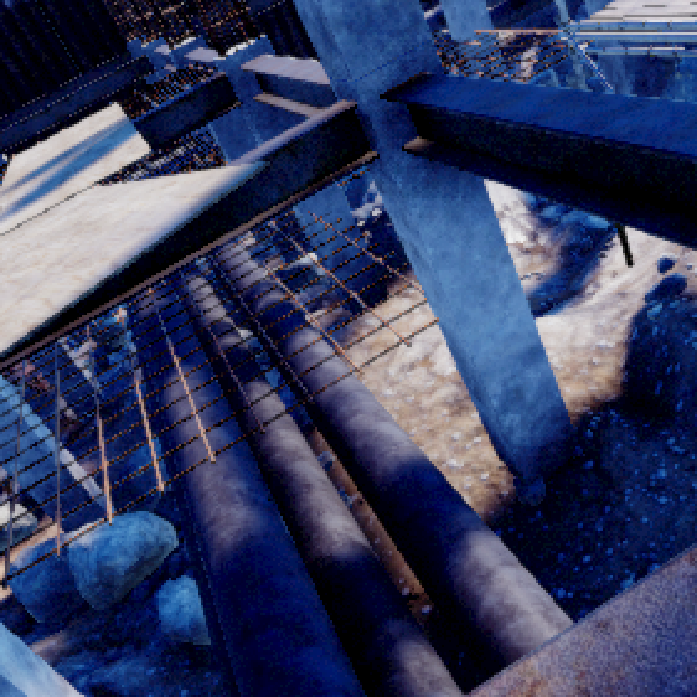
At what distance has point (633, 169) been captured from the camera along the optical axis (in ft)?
11.1

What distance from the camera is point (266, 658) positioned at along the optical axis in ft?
14.7

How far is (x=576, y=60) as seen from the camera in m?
8.35

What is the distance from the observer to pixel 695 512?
19.3 feet

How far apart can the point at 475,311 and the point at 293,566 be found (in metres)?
2.44

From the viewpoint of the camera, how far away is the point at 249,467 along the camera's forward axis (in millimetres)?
6768

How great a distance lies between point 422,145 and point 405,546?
291 centimetres

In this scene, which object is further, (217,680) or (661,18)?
(217,680)

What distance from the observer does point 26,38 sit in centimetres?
2715

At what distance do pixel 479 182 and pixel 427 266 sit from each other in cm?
72

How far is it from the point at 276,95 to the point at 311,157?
4.10 metres

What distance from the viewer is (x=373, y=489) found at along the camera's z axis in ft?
22.0

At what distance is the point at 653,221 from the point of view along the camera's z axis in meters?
3.22

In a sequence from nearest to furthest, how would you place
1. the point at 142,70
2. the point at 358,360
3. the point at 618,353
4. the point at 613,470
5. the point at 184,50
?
the point at 613,470 < the point at 618,353 < the point at 358,360 < the point at 184,50 < the point at 142,70

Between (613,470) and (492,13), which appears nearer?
(613,470)

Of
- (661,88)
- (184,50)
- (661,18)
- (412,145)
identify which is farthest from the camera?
(184,50)

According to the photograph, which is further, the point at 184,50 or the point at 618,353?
the point at 184,50

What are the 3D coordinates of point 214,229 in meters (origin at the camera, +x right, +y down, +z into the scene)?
(-0.89, -0.77, 5.80)

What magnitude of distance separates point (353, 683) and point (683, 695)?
353cm

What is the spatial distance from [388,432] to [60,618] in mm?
6530

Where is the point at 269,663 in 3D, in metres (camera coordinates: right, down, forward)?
(-0.45, 1.84, 4.44)

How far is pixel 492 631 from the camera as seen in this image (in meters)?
4.76

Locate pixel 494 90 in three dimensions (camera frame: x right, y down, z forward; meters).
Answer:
(0.81, -1.34, 4.44)
